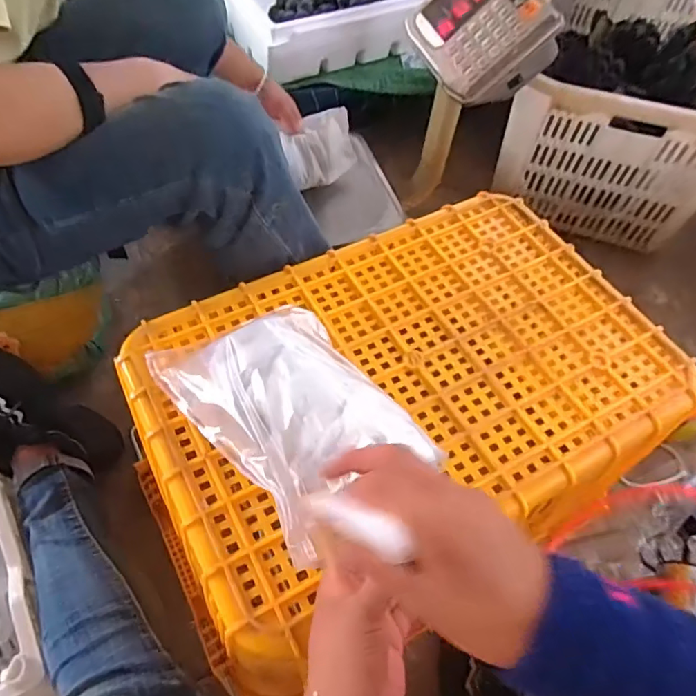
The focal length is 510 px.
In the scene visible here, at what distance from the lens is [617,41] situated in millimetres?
1115

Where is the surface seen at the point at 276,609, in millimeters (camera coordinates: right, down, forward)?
(-54, 196, 373)

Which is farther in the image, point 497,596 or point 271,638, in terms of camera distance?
point 271,638

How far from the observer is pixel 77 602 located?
47.1cm

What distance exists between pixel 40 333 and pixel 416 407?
517mm

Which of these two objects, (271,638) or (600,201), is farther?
(600,201)

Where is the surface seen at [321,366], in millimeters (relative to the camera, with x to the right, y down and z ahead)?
(-22, 15, 409)

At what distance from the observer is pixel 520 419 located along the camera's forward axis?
48.8cm

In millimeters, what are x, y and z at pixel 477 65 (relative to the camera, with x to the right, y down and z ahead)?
(176, -390, 738)

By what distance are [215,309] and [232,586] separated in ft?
0.87

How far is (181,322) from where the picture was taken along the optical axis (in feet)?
1.65

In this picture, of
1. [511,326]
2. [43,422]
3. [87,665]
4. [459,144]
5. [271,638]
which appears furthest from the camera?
[459,144]

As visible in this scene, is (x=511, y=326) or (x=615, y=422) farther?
(x=511, y=326)

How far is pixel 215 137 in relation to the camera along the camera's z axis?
45.0cm

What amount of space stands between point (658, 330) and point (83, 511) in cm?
65.9

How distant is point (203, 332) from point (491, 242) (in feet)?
1.11

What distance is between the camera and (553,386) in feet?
1.68

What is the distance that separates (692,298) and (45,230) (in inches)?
38.83

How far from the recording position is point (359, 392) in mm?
399

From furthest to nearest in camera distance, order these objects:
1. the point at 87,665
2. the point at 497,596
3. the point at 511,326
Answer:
1. the point at 511,326
2. the point at 87,665
3. the point at 497,596

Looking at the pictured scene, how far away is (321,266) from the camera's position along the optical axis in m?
0.56

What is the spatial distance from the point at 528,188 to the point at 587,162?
0.335ft

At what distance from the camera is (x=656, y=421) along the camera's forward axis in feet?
1.64
